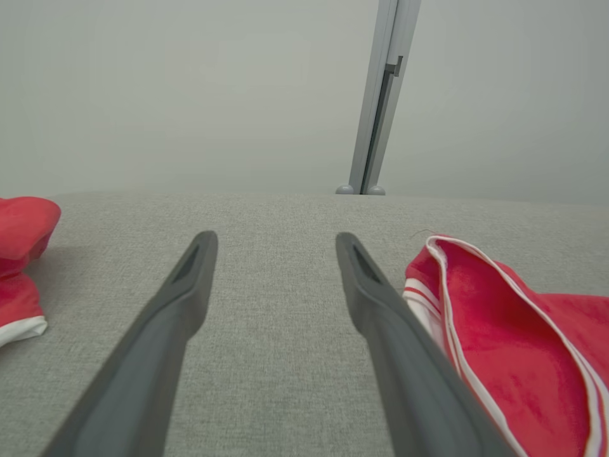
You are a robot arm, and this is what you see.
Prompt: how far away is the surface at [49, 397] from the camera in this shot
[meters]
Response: 0.163 m

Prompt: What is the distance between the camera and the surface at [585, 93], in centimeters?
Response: 58.8 cm

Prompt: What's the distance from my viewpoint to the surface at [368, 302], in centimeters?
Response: 7.7 cm

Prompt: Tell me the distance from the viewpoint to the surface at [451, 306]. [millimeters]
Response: 189 mm

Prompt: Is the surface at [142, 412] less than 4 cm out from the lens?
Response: nope

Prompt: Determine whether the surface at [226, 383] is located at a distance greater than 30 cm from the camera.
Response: nope

